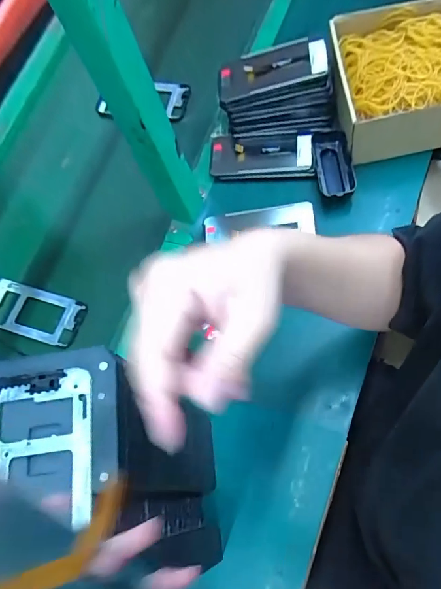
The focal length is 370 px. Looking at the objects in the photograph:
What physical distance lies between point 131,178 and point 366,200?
355 millimetres

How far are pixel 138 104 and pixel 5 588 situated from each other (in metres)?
0.461

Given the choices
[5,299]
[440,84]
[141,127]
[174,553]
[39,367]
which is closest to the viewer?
[39,367]

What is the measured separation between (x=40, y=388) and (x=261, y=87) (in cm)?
52.9

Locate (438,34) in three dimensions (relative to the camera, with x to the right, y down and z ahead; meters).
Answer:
(0.324, -0.348, 0.616)

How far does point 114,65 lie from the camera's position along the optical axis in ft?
1.498

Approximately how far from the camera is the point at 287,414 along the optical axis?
53.0 cm

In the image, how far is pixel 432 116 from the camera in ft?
1.818

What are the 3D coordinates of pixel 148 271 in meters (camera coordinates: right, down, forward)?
(-0.034, -0.004, 0.218)

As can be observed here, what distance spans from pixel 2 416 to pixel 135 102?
345 millimetres

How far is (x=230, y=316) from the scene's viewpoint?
21.5 cm

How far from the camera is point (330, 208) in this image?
572 millimetres

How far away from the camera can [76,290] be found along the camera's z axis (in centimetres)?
80.8

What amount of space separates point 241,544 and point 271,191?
1.677ft

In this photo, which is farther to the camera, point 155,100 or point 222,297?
point 155,100

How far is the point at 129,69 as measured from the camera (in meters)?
0.468

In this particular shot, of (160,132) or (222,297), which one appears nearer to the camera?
(222,297)

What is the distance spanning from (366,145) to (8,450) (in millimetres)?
581

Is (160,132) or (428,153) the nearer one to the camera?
(160,132)

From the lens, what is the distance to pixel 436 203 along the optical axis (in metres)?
0.643

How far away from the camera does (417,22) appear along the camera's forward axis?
0.624 m

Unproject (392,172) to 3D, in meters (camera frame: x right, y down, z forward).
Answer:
(0.271, -0.168, 0.604)

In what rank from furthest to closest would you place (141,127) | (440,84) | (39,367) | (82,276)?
(82,276), (440,84), (141,127), (39,367)
